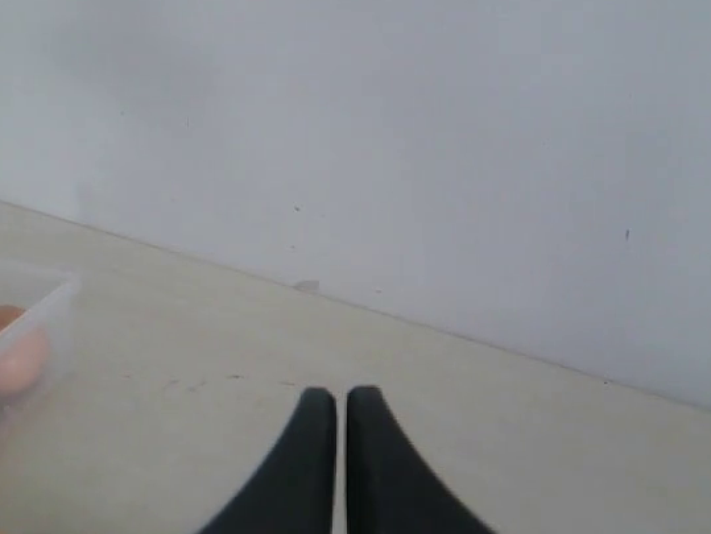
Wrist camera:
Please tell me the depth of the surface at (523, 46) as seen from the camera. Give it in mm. 372 millimetres from the camera.
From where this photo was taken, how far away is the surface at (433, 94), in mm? 406 millimetres.
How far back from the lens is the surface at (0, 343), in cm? Maybe 32.3 centimetres.
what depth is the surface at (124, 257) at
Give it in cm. 54.2 centimetres.
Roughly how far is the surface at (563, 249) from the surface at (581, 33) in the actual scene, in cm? Roughly 12.9 centimetres in a straight line.
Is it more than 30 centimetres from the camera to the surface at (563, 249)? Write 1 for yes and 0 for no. 1
